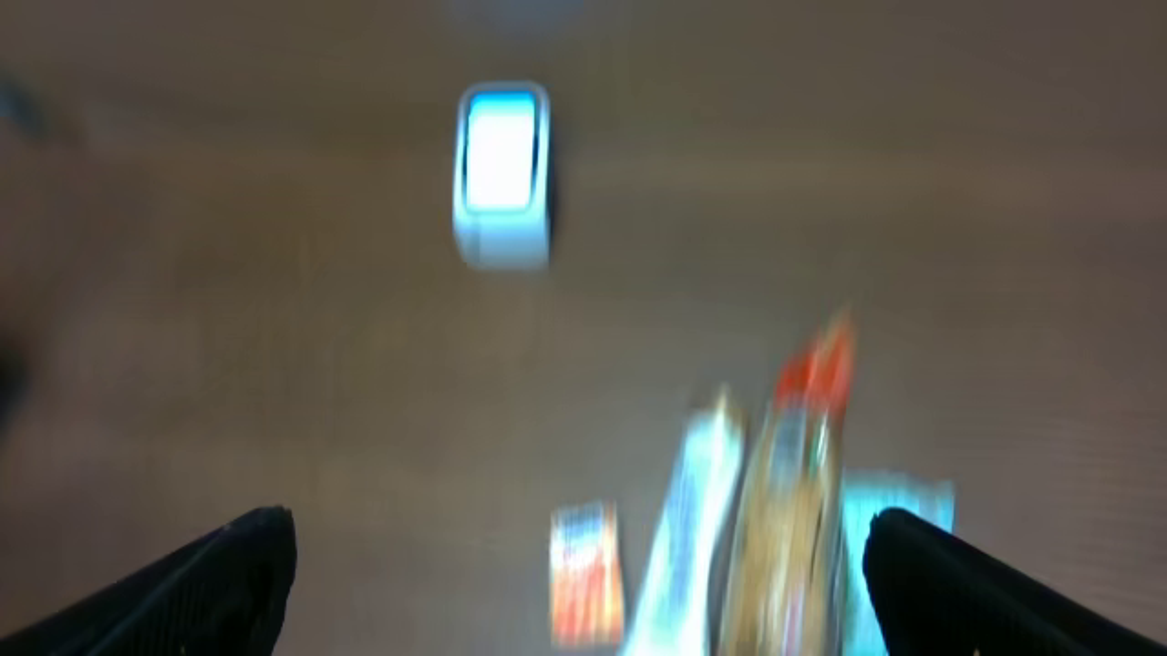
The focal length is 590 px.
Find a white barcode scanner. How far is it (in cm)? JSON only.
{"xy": [504, 108], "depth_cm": 57.0}
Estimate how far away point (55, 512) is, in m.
0.53
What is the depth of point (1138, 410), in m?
0.45
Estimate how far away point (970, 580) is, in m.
0.07
